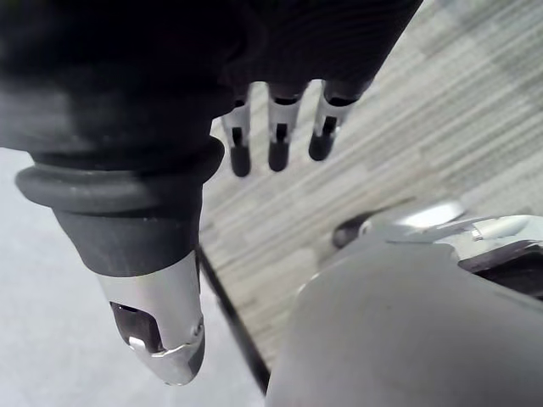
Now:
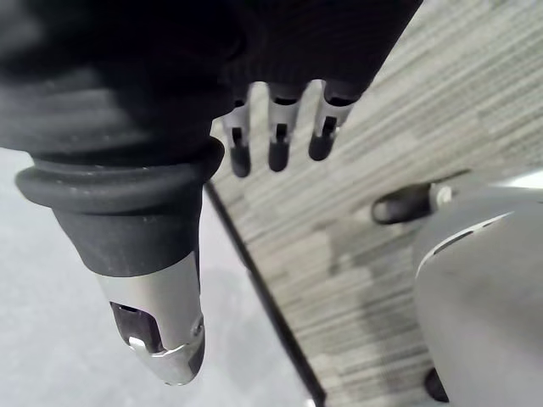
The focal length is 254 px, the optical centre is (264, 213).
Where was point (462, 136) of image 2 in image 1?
[407, 169]
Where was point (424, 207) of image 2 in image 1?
hidden
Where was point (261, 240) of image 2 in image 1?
[231, 267]
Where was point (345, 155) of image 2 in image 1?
[307, 186]
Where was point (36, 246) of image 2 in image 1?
out of view
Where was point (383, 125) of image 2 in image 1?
[339, 159]
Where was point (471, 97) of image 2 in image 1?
[412, 134]
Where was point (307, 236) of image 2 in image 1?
[275, 263]
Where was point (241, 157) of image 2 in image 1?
on the gripper
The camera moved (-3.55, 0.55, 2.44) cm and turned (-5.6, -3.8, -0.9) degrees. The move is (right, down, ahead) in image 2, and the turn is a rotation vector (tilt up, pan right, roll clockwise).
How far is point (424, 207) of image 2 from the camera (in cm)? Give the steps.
Same point in image 1: hidden, so can't triangulate
Estimated depth ~ 48.3 cm
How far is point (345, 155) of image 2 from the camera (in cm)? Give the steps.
Same point in image 1: (307, 186)
Lens distortion: small
Without the rotation = (307, 186) rotated by (5.6, 3.8, 0.9) degrees = (326, 161)
Disparity in x = 326 - 345 = -19 px
Pixels from centre = 326 - 264 = 62 px
Depth = (focal length * move right - pixels from centre * move ahead) / disparity = (254 * (-3.55) - 62 * 2.44) / (-19) = (-901.7 - 151.28) / (-19) = -1052.98 / (-19) = 55.4 cm
